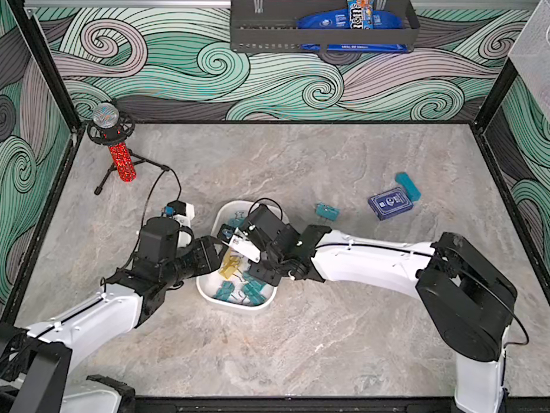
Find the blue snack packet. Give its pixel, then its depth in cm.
(360, 6), 92.1 cm
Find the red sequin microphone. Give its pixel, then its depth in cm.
(109, 127), 87.6 cm
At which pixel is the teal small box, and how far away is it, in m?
(412, 191), 1.066 m
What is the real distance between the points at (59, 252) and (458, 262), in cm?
83.1
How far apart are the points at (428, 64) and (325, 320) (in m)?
0.702
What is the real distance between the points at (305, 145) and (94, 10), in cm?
63.1
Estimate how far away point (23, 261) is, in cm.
101.1
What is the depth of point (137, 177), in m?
1.110
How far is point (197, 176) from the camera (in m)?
1.116
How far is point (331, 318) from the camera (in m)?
0.876
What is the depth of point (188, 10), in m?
1.019
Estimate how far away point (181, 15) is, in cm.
103.4
